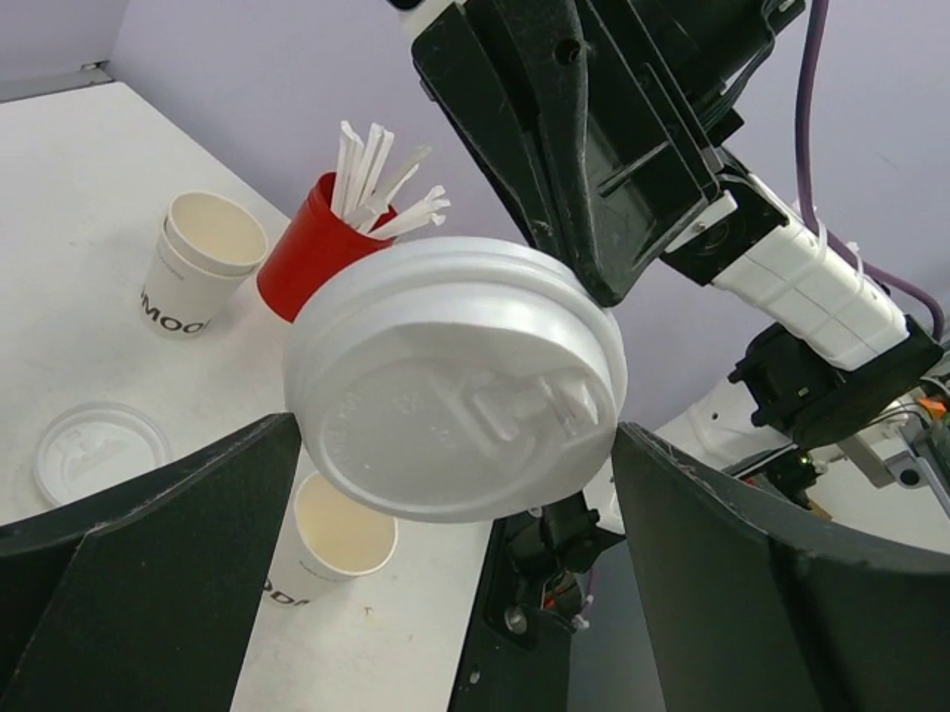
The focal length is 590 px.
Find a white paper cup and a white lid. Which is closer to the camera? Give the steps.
White paper cup: pixel (210, 229), depth: about 54.6 cm
White lid: pixel (456, 370), depth: about 12.7 cm
Comparison: 12.7 < 54.6
Closer to the camera: white lid
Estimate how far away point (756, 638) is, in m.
0.073
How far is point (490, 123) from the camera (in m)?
0.177
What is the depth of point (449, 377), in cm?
12.8
